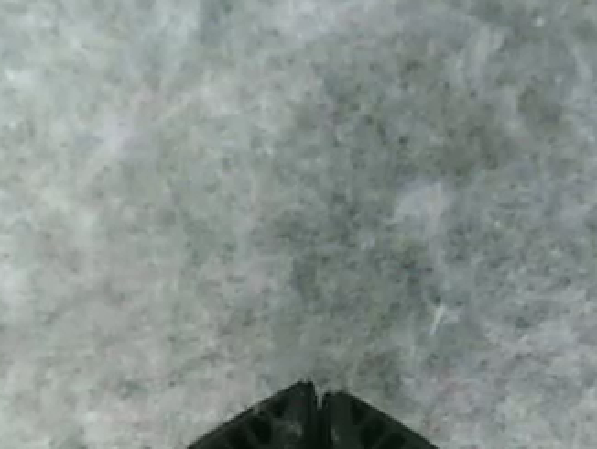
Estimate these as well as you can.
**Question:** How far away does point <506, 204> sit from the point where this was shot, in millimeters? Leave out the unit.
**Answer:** 129

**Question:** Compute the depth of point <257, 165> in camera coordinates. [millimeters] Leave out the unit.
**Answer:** 130

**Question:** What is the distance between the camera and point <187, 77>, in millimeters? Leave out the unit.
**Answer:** 127

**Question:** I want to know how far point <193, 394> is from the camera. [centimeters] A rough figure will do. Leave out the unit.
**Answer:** 14

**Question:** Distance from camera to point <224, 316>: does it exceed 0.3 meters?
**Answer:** No

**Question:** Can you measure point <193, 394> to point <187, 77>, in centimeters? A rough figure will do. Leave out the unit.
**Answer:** 5

